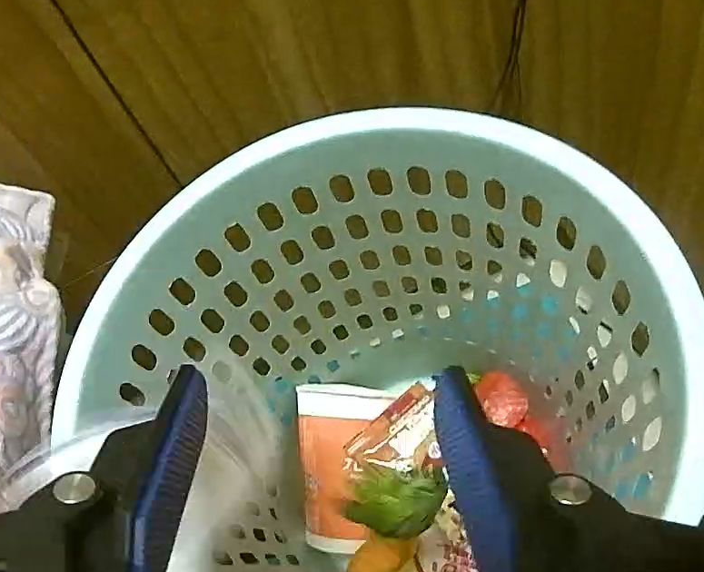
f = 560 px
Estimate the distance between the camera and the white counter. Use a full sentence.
No white counter in view, so I can't say.
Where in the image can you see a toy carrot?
(386, 553)
